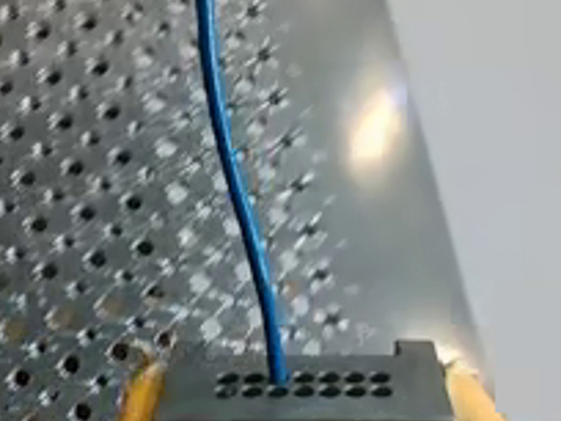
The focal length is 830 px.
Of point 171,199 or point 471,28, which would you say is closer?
point 171,199

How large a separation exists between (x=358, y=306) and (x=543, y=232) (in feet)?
0.304

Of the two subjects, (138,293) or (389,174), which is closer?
(138,293)

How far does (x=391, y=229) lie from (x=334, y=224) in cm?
2.6

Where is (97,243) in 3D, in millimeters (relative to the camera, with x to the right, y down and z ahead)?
(-76, 14, 347)

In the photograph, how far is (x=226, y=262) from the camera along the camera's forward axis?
0.352 metres

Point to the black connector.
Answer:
(303, 405)

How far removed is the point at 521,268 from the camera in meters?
0.370

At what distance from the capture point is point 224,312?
347 mm

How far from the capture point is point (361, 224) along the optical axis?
0.362 m

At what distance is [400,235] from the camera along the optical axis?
1.191 feet

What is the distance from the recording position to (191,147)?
14.16 inches

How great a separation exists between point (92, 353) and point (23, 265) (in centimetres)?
4.6

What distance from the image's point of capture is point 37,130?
35.4 cm

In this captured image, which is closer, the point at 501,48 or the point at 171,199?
the point at 171,199

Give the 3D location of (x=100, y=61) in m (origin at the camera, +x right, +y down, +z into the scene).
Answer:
(-0.077, -0.063, 0.363)

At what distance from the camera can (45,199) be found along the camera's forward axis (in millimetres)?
349

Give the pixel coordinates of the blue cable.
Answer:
(232, 163)

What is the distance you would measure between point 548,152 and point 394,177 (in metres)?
0.074
